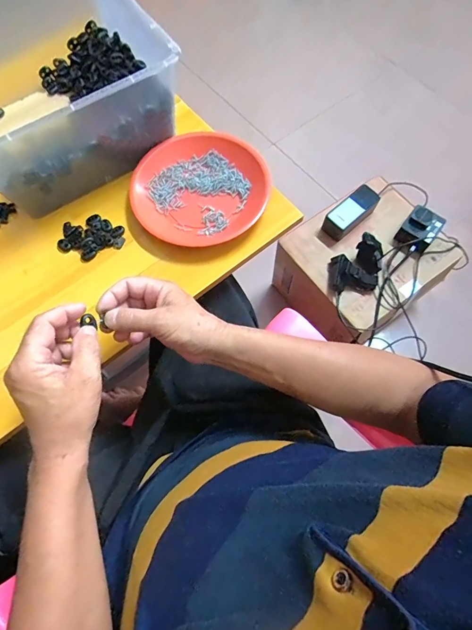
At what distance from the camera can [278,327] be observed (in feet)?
1.548

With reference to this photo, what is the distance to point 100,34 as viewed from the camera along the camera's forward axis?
582mm

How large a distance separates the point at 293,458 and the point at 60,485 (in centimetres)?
21.2

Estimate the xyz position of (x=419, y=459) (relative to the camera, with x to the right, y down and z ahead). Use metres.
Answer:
(0.141, 0.111, 0.272)

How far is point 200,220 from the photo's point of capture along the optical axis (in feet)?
1.665

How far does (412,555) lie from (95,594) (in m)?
0.264

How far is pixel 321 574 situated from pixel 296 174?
1.137 m

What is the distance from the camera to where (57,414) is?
293mm

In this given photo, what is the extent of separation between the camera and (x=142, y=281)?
15.03 inches

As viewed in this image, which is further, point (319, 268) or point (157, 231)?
point (319, 268)

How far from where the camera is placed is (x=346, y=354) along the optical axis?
0.383m

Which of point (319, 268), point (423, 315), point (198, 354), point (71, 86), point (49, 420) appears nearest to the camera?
point (49, 420)

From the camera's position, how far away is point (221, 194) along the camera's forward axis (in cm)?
52.1

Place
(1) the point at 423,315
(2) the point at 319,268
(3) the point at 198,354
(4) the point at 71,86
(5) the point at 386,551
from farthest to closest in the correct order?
(1) the point at 423,315 > (2) the point at 319,268 > (4) the point at 71,86 > (3) the point at 198,354 > (5) the point at 386,551

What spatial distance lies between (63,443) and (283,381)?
0.713 feet

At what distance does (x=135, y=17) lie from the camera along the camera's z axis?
47.8 cm

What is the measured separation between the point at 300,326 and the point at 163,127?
0.351 m

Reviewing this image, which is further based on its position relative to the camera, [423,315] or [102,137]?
[423,315]

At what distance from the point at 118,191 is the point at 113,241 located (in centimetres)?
9.6

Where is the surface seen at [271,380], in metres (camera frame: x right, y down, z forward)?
(0.038, 0.072, 0.388)

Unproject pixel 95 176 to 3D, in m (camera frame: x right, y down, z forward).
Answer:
(-0.210, -0.207, 0.531)

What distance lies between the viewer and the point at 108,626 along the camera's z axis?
1.005 ft

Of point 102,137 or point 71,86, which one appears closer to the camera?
point 102,137
